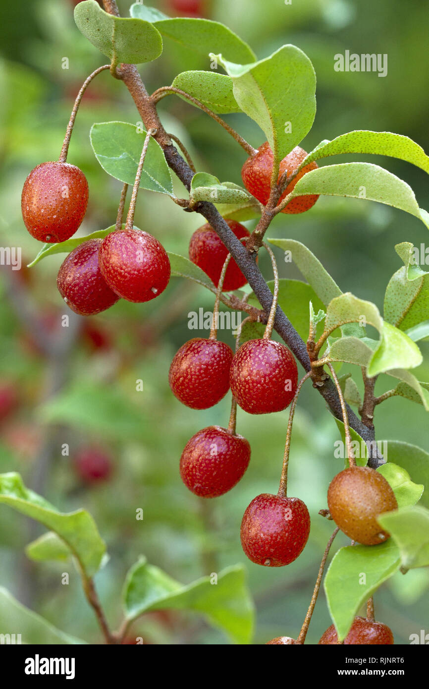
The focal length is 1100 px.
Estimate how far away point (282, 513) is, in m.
0.188
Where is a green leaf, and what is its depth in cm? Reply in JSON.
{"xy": [192, 597], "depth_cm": 25.9}
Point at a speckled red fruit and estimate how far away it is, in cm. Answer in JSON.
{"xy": [54, 201], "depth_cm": 19.2}
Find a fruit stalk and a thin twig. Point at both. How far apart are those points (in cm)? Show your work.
Fruit stalk: pixel (289, 438), depth ≈ 18.8 cm
Thin twig: pixel (316, 591), depth ≈ 18.8 cm
Offset across the image ≈ 2.7 cm
Depth offset = 18.8 - 18.8 = 0.0 cm
Distance = √(offset across the image² + depth offset²) = √(2.7² + 0.0²) = 2.7 cm
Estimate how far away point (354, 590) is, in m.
0.168
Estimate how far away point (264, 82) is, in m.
0.176
